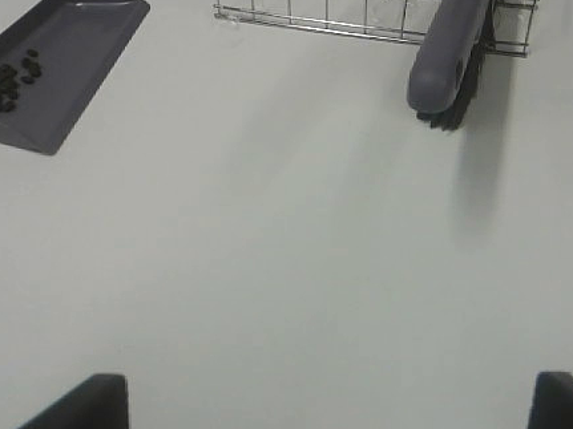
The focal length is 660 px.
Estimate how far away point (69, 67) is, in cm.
59.3
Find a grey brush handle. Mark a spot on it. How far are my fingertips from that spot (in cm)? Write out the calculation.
Where the fingertips would meet: pixel (328, 419), depth ~ 12.0 cm
Grey brush handle: pixel (455, 29), depth ~ 40.5 cm
Forward = object depth - fingertip depth = 40.5 - 12.0 = 28.5 cm
Right of the fingertips ~ 7.7 cm
Down from the fingertips ~ -16.3 cm
Straight-line distance = sqrt(forward**2 + right**2 + down**2) = sqrt(28.5**2 + 7.7**2 + (-16.3)**2) = 33.7 cm
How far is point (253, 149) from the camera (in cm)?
52.1
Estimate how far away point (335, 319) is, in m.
0.419
